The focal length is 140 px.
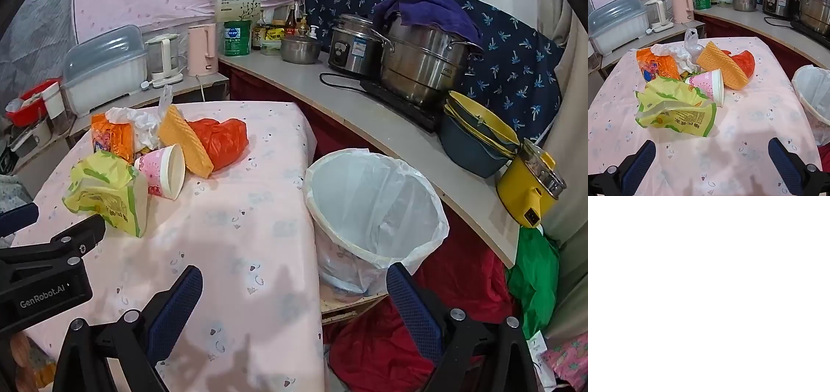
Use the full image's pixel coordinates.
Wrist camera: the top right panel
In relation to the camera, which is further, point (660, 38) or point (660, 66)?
point (660, 38)

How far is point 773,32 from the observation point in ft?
1.761

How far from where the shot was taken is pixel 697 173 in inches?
8.74

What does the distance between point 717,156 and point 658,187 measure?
0.129 metres

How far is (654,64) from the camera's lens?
1.080 ft

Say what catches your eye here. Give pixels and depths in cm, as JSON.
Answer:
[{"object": "pink tablecloth", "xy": [732, 115], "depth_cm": 30.2}]

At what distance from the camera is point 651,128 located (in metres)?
0.295

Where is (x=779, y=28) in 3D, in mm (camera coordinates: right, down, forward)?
(360, -361, 579)

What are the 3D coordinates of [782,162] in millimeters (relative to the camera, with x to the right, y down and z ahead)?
(52, 46, 80)

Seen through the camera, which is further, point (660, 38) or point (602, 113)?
point (660, 38)

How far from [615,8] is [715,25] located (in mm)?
679

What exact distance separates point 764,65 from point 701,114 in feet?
0.964

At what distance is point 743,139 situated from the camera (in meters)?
0.261

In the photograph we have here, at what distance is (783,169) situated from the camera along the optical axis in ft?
0.255

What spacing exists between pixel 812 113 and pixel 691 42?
38.0 cm

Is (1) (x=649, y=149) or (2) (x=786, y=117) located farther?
(2) (x=786, y=117)

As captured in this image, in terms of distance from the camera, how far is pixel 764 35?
543mm

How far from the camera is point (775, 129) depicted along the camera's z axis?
0.266m
